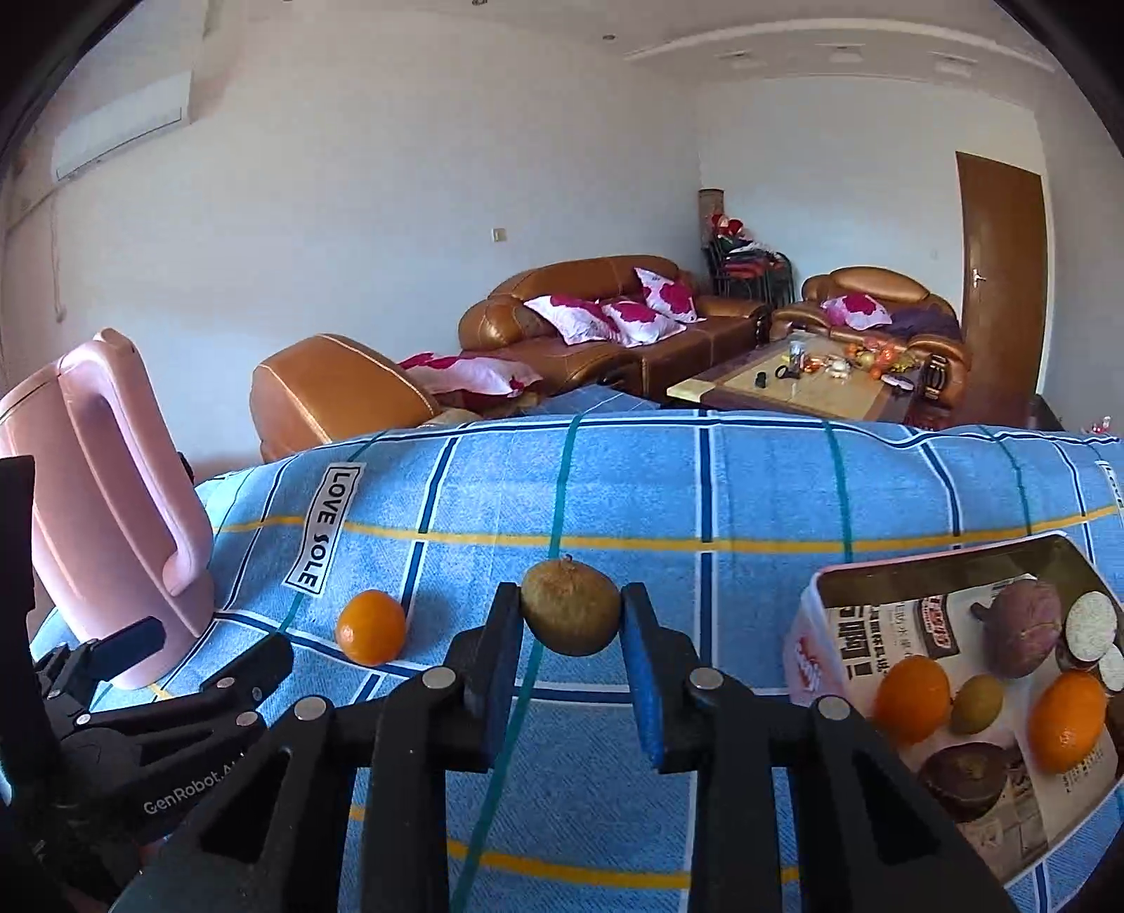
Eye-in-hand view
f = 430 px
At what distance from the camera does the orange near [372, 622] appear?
0.190 m
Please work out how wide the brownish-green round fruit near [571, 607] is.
0.029 m
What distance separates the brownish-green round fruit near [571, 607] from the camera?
0.108 m
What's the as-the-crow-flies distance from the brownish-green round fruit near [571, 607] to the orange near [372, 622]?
0.132 m
